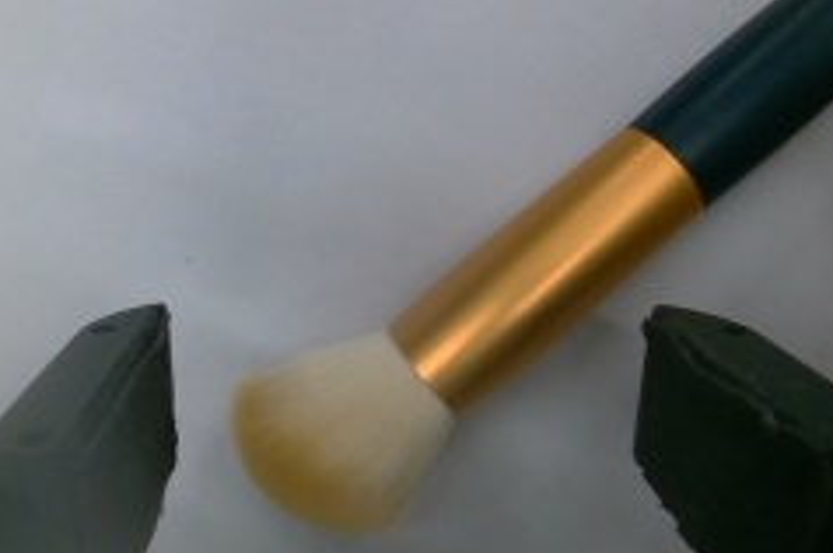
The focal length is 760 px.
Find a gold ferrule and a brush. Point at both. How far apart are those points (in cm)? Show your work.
Gold ferrule: at (484, 320), depth ~ 10.6 cm
Brush: at (341, 414), depth ~ 10.3 cm
Offset in the image plane ~ 2.4 cm
Depth offset = 10.6 - 10.3 = 0.3 cm
Straight-line distance = sqrt(offset in the image plane**2 + depth offset**2) = sqrt(2.4**2 + 0.3**2) = 2.4 cm
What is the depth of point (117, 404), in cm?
7.8
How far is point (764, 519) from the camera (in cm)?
7.1
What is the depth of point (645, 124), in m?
0.106
